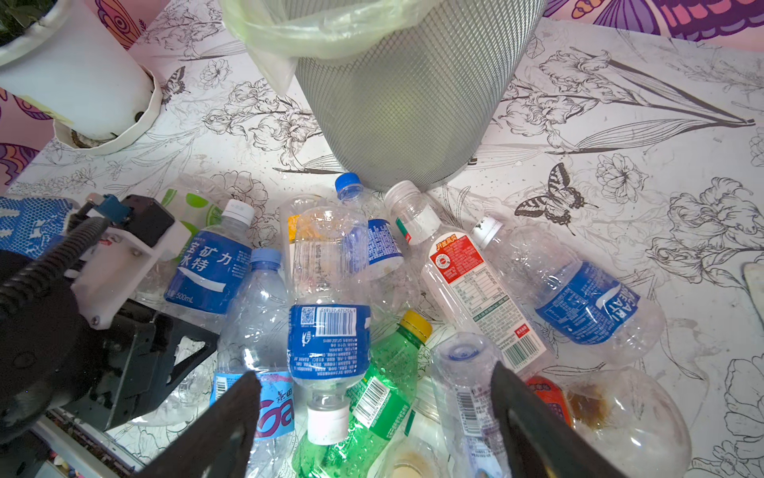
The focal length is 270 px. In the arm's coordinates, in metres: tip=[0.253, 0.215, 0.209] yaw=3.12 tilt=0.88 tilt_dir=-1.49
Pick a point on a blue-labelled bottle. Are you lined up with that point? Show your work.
Blue-labelled bottle: pixel (330, 316)
Spot straight below the gripper: (397, 372)
Error right in the picture ≈ -0.045 m
Error up in the picture ≈ 0.036 m
Picture right, in the arm's axes = (cos(yaw), sin(yaw)) = (cos(3.12), sin(3.12)) = (-1.000, 0.022)
Picture up, in the arm's axes = (-sin(yaw), cos(yaw)) = (-0.022, -1.000)
Move = error right · picture right + error up · picture up = -0.045 · (-1.000, 0.022) + 0.036 · (-0.022, -1.000) = (0.044, -0.037) m
Target = tip + move = (0.253, 0.215) + (0.044, -0.037) = (0.297, 0.178) m
Length of the move = √(0.044² + (-0.037)²) = 0.057 m
Lined up (within 0.02 m)? 0.057 ≥ 0.02, so no
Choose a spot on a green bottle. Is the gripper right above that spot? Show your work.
Green bottle: pixel (383, 395)
Spot straight below the gripper: (397, 372)
Error right in the picture ≈ -0.012 m
Error up in the picture ≈ -0.016 m
Picture right, in the arm's axes = (cos(yaw), sin(yaw)) = (cos(3.12), sin(3.12)) = (-1.000, 0.022)
Picture up, in the arm's axes = (-sin(yaw), cos(yaw)) = (-0.022, -1.000)
Move = error right · picture right + error up · picture up = -0.012 · (-1.000, 0.022) + (-0.016) · (-0.022, -1.000) = (0.012, 0.016) m
Target = tip + move = (0.253, 0.215) + (0.012, 0.016) = (0.265, 0.231) m
Length of the move = √(0.012² + 0.016²) = 0.02000 m
Lined up (within 0.02 m)? 0.02000 ≥ 0.02, so no
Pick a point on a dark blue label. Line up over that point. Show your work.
Dark blue label: pixel (595, 302)
Spot straight below the gripper: (397, 372)
Error right in the picture ≈ 0.168 m
Error up in the picture ≈ 0.051 m
Picture right, in the arm's axes = (cos(yaw), sin(yaw)) = (cos(3.12), sin(3.12)) = (-1.000, 0.022)
Picture up, in the arm's axes = (-sin(yaw), cos(yaw)) = (-0.022, -1.000)
Move = error right · picture right + error up · picture up = 0.168 · (-1.000, 0.022) + 0.051 · (-0.022, -1.000) = (-0.169, -0.047) m
Target = tip + move = (0.253, 0.215) + (-0.169, -0.047) = (0.084, 0.168) m
Length of the move = √((-0.169)² + (-0.047)²) = 0.175 m
Lined up already (within 0.02 m)? 0.175 ≥ 0.02, so no
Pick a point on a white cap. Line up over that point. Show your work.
White cap: pixel (237, 210)
Spot straight below the gripper: (397, 372)
Error right in the picture ≈ -0.185 m
Error up in the picture ≈ 0.160 m
Picture right, in the arm's axes = (cos(yaw), sin(yaw)) = (cos(3.12), sin(3.12)) = (-1.000, 0.022)
Picture up, in the arm's axes = (-sin(yaw), cos(yaw)) = (-0.022, -1.000)
Move = error right · picture right + error up · picture up = -0.185 · (-1.000, 0.022) + 0.160 · (-0.022, -1.000) = (0.181, -0.164) m
Target = tip + move = (0.253, 0.215) + (0.181, -0.164) = (0.434, 0.051) m
Length of the move = √(0.181² + (-0.164)²) = 0.244 m
Lined up already (within 0.02 m)? 0.244 ≥ 0.02, so no
